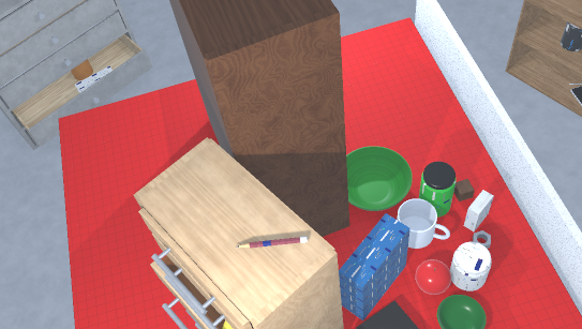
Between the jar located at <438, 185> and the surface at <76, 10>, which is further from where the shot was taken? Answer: the surface at <76, 10>
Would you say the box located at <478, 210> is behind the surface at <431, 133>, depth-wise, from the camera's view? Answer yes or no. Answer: no
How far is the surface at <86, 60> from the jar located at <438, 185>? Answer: about 1.9 m
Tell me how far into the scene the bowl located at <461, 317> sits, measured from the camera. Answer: about 1.5 m
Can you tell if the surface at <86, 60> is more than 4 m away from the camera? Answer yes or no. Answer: no
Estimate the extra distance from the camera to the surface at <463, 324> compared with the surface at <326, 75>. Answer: about 0.3 m
